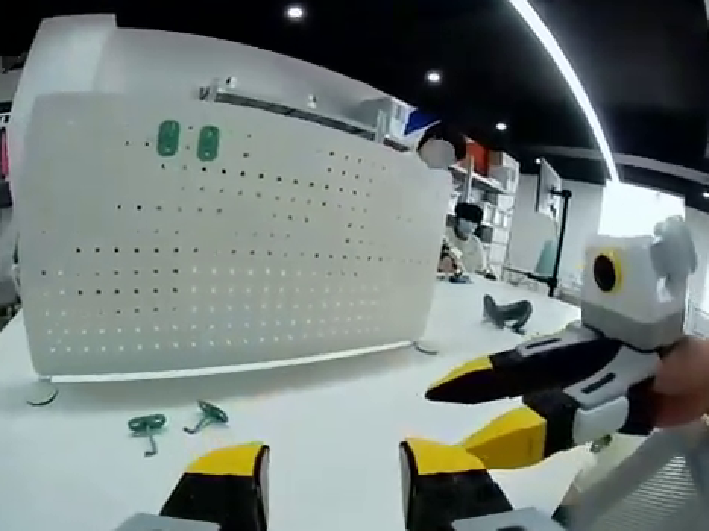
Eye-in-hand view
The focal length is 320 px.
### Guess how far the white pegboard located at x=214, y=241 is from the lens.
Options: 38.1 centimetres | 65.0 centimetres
38.1 centimetres

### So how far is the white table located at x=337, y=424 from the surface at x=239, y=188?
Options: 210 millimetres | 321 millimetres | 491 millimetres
321 millimetres

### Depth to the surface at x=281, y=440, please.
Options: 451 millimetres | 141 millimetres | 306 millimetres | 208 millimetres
306 millimetres

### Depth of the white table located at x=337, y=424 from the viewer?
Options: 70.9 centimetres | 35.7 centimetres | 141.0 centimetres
35.7 centimetres

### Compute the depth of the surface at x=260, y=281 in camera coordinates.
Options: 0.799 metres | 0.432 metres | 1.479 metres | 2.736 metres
0.432 metres

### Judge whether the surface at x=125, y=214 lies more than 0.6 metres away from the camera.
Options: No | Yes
No

